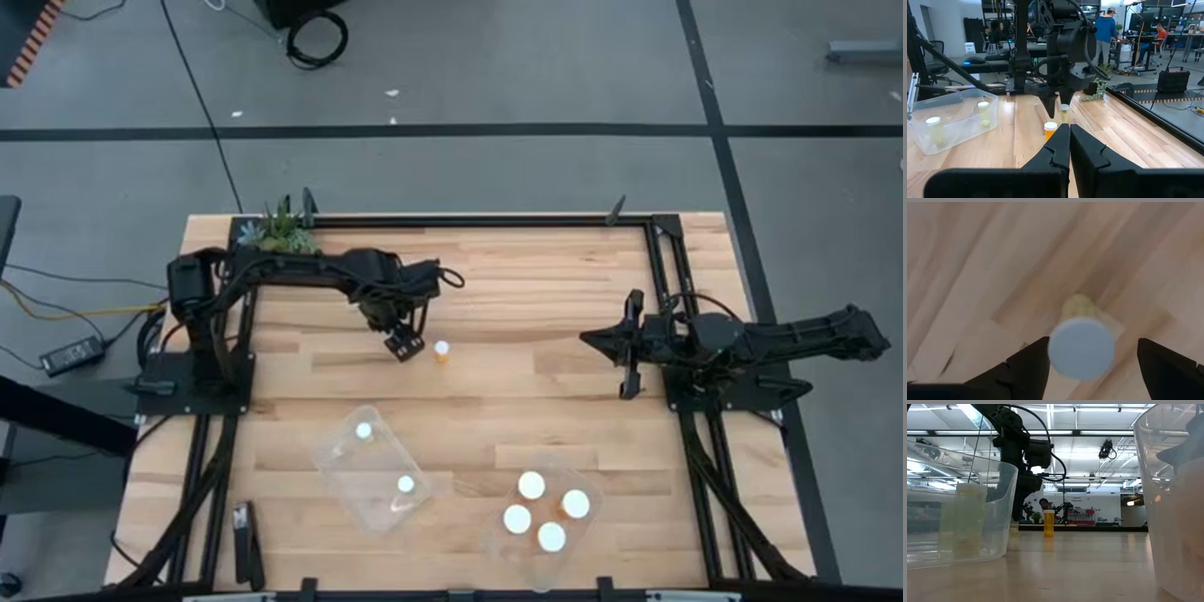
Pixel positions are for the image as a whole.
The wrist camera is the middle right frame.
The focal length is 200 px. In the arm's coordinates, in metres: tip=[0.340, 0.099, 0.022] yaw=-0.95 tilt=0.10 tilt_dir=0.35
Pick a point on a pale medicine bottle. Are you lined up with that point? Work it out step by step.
Pale medicine bottle: pixel (1081, 348)
Where the gripper would land: (1098, 349)
Gap right in the picture ≈ -0.010 m
Gap up in the picture ≈ 0.014 m
Picture right, in the arm's axes = (cos(yaw), sin(yaw)) = (cos(-0.95), sin(-0.95)) = (0.582, -0.813)
Picture up, in the arm's axes = (-sin(yaw), cos(yaw)) = (0.813, 0.582)
Move = gap right × picture right + gap up × picture up = -0.010 × (0.582, -0.813) + 0.014 × (0.813, 0.582) = (0.006, 0.016) m
New position = tip + move = (0.340, 0.099) + (0.006, 0.016) = (0.346, 0.115) m
Length of the move = √(0.006² + 0.016²) = 0.017 m
Lined up (within 0.02 m)? 0.017 < 0.02, so yes
